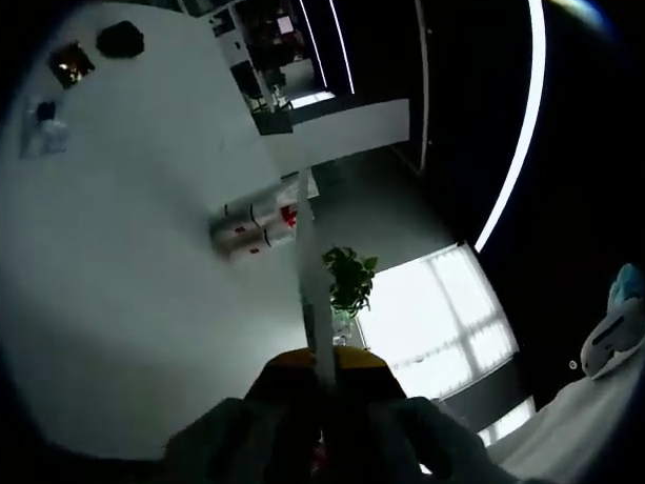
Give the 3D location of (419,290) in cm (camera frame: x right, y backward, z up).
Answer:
(119.2, -250.7, -60.0)

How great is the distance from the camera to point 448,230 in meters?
2.809

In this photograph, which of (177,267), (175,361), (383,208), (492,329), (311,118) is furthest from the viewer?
(383,208)

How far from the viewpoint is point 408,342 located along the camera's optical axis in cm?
219.9

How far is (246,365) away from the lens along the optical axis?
0.290 m

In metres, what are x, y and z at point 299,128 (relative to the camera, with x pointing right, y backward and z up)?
(-0.309, -2.671, 1.502)

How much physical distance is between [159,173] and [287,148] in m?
2.909

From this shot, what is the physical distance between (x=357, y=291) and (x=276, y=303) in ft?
2.321

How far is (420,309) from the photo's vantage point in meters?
2.373

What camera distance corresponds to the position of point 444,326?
7.147 ft

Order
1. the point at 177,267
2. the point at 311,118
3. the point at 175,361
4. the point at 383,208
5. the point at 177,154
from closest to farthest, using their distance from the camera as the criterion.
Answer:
the point at 175,361
the point at 177,267
the point at 177,154
the point at 311,118
the point at 383,208

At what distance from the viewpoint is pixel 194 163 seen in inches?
12.75

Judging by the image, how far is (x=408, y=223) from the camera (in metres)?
3.000

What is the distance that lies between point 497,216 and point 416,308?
141.3 centimetres

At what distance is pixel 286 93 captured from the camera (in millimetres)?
4654

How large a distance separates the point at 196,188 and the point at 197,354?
0.830 ft

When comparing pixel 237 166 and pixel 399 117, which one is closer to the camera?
pixel 237 166

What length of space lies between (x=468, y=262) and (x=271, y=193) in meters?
3.013

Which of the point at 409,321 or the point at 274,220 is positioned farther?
the point at 409,321

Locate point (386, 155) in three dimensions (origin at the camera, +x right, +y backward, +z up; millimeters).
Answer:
(1212, -3865, 1648)

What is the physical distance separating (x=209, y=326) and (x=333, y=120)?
2987 mm

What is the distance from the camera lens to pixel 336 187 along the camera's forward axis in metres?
3.619

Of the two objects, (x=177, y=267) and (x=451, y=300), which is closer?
(x=177, y=267)
